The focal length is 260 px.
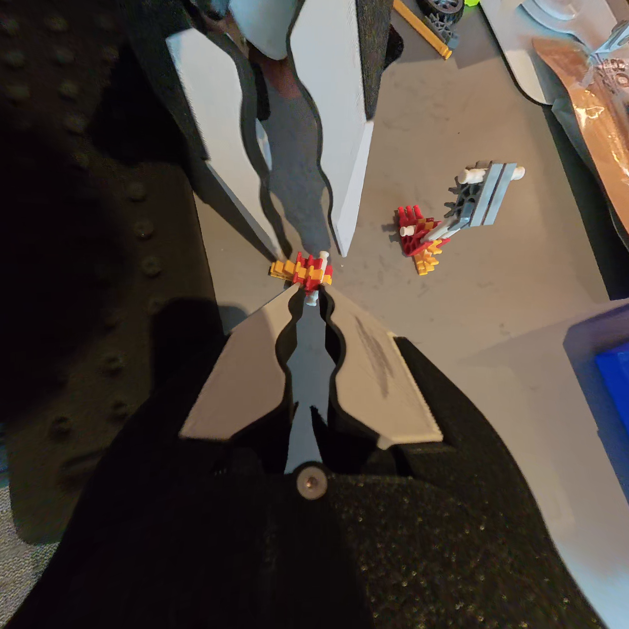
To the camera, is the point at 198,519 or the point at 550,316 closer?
the point at 198,519

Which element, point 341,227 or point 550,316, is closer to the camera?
point 341,227

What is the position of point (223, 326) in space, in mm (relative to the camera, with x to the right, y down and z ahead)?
(-54, 7, 157)

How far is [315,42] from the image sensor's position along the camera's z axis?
95mm

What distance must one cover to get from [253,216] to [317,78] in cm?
6.2

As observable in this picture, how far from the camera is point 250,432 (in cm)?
6.5

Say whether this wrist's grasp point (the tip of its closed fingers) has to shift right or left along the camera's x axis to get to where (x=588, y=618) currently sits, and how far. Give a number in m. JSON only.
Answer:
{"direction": "right", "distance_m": 0.041}

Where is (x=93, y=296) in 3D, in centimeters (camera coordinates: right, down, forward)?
(-10.8, -0.9, 13.0)

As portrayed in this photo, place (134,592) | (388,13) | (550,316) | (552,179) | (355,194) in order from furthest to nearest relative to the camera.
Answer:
(552,179), (550,316), (355,194), (388,13), (134,592)

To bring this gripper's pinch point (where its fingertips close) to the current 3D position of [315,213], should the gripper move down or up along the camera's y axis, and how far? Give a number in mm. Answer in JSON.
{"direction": "up", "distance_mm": 55}

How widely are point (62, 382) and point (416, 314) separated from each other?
0.199 m

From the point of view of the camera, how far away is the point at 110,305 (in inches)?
5.13

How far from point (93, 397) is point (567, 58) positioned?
44.5 centimetres

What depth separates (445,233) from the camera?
0.164m

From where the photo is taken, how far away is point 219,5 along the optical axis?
96 millimetres

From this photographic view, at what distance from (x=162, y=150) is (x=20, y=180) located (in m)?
0.069

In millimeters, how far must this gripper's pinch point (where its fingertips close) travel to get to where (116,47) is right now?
182

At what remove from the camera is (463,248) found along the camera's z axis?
199 mm

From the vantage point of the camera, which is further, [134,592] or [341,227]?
[341,227]

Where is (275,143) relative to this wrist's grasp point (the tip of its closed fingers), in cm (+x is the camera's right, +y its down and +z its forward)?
(-2.8, -10.6, 3.4)

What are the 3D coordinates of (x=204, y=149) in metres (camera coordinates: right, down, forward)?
(-0.050, -0.075, 0.120)

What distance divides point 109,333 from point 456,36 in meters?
0.354

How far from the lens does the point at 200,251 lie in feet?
0.495

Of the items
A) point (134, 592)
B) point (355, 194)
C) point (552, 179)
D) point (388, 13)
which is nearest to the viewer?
point (134, 592)

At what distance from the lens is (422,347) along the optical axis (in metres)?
0.178

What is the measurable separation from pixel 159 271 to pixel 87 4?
16.8 centimetres

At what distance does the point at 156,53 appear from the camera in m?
0.102
